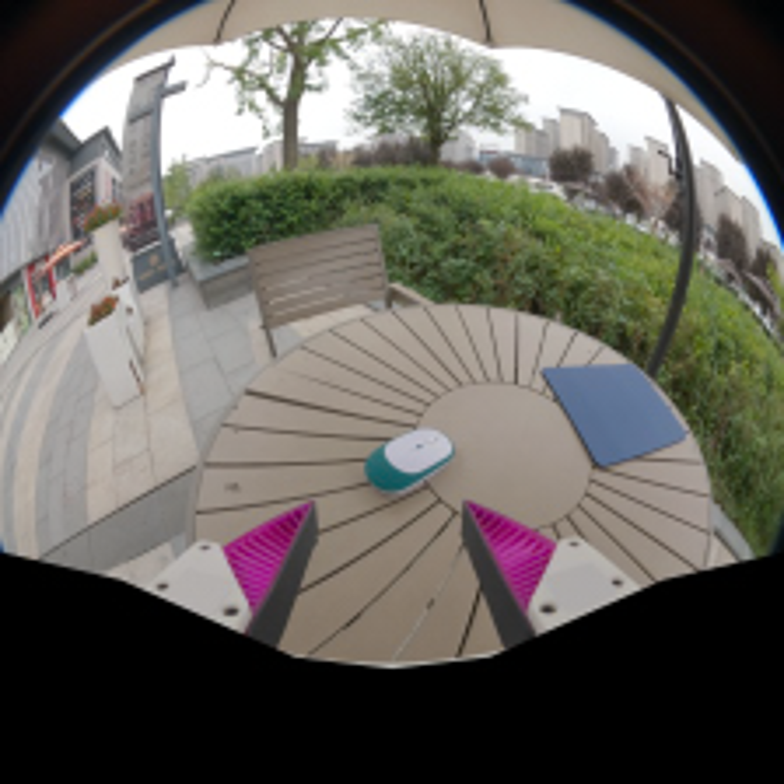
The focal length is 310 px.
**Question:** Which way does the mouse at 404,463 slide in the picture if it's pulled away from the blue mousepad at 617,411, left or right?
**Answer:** Left

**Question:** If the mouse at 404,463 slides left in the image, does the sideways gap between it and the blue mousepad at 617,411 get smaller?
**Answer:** No

